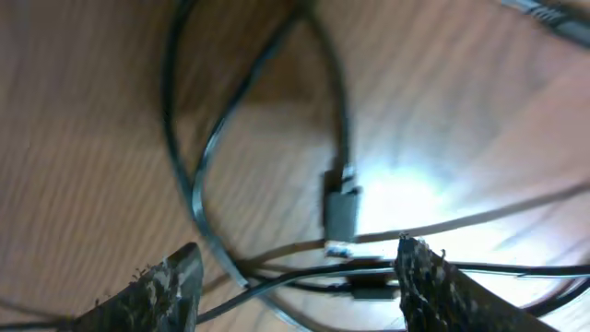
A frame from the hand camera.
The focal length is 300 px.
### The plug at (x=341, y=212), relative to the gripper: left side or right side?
right

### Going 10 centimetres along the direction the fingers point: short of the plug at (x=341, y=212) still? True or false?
false

